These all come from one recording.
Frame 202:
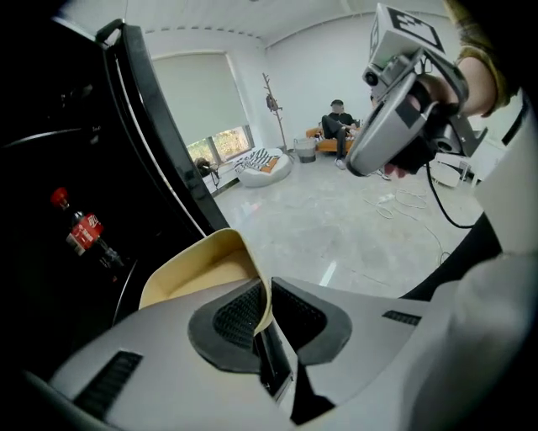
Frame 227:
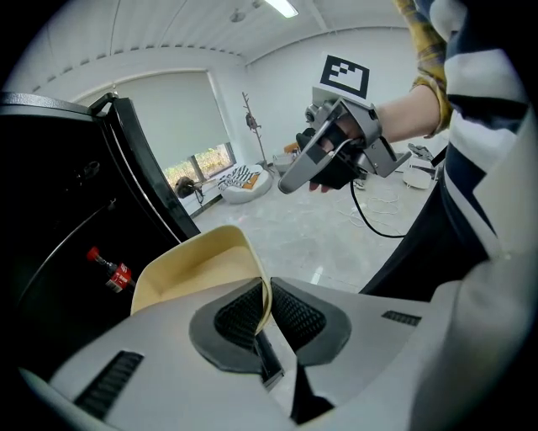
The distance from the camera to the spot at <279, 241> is 1.16 m.
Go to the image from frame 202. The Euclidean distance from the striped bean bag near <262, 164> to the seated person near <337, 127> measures 1.33 m.
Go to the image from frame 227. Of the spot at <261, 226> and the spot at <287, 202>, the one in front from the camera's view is the spot at <261, 226>.
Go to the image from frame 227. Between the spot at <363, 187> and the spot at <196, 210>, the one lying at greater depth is the spot at <196, 210>.
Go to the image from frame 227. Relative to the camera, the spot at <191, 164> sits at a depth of 1.99 m.
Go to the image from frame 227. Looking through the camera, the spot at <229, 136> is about 2.39 m away.
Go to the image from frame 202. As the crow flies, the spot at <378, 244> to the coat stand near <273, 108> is 2.53 m.
